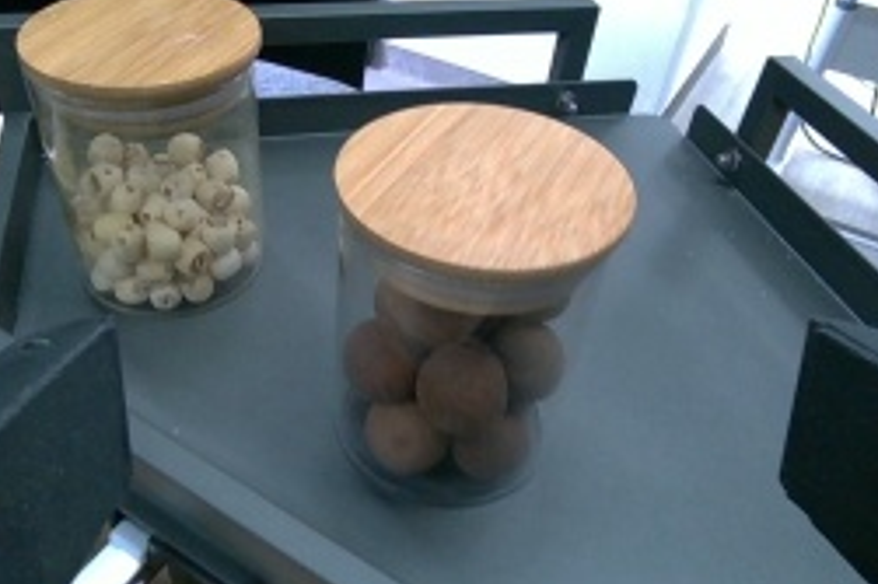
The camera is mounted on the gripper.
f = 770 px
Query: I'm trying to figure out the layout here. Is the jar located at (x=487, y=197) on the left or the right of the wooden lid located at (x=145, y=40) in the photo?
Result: Right
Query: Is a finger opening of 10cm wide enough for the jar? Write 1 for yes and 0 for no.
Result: 1
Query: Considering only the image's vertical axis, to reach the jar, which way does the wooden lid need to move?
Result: Down
